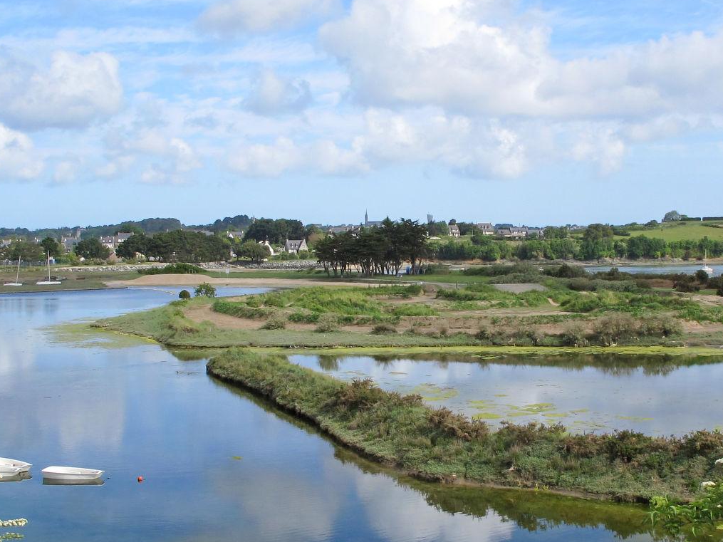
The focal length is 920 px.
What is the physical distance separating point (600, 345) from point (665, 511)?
145 ft

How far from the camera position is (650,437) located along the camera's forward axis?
2486 centimetres

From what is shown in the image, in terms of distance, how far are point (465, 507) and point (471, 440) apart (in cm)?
391

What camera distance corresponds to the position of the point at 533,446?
25675mm

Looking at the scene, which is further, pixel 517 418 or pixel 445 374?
pixel 445 374

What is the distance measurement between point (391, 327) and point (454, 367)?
17433 millimetres

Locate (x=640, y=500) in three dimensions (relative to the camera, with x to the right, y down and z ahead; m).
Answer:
(7.03, 5.79, 22.30)

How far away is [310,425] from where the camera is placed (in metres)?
33.7

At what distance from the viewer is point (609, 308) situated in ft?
220

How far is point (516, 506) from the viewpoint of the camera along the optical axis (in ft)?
75.0

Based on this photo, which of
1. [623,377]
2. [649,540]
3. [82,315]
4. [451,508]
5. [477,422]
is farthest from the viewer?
[82,315]

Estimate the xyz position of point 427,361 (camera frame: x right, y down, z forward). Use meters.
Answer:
(3.45, 4.73, 47.07)

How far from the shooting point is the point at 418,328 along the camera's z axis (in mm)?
60580

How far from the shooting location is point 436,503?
2355 cm

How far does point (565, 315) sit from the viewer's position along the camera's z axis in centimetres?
6250

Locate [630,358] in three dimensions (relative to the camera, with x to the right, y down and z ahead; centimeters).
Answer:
(1384, 454, 4595)

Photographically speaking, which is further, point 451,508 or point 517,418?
point 517,418

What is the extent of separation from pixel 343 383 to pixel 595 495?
594 inches

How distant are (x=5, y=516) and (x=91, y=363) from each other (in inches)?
1043

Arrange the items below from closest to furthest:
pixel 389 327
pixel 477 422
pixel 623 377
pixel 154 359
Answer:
pixel 477 422, pixel 623 377, pixel 154 359, pixel 389 327

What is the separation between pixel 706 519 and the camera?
7713mm

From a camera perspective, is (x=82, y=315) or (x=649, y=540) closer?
(x=649, y=540)

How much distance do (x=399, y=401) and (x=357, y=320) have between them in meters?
32.2
